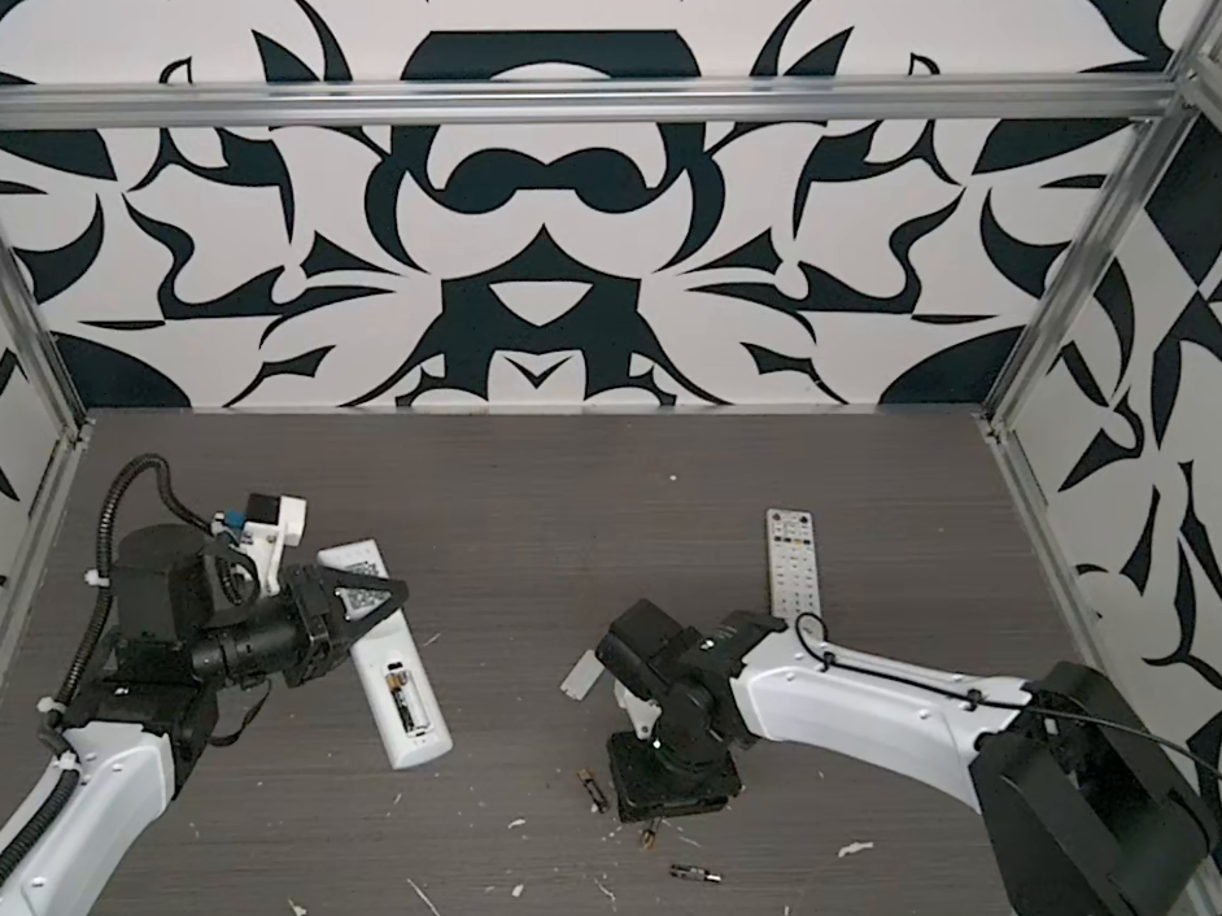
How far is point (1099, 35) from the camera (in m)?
0.922
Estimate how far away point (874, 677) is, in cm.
58.0
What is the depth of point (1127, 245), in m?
1.044
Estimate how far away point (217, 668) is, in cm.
69.6
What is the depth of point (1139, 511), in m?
1.006
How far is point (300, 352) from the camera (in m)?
1.202
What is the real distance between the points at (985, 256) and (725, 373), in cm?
31.3
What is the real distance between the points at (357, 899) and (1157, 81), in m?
1.070
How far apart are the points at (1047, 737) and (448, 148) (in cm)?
77.9
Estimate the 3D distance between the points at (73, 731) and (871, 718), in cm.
46.9
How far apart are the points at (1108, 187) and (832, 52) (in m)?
0.351
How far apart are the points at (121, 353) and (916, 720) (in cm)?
101.6
